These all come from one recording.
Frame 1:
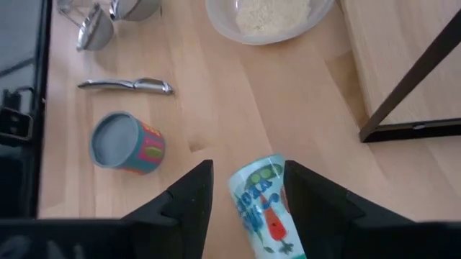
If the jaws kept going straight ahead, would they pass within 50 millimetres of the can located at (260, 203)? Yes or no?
no
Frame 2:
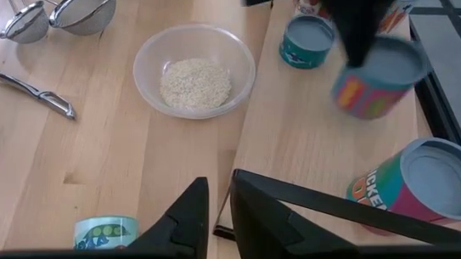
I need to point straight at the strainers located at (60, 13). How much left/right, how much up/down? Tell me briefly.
Shift it 219 millimetres to the left and 98 millimetres up.
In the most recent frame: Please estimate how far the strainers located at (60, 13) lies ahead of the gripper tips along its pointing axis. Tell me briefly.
The strainers located at (60, 13): 370 millimetres.
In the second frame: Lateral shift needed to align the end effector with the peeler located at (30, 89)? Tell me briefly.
Close to 237 millimetres to the left.
